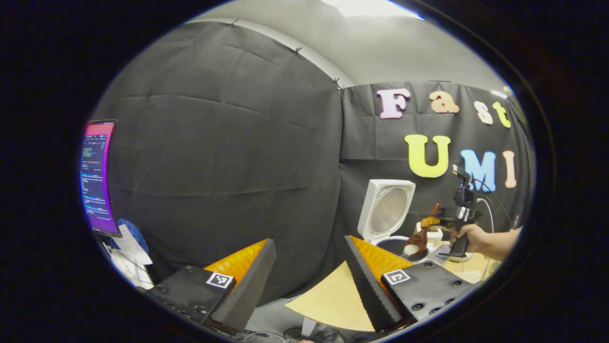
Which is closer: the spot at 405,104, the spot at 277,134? the spot at 277,134
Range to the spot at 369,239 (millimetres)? 558 mm
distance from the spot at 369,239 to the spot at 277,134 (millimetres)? 750 mm
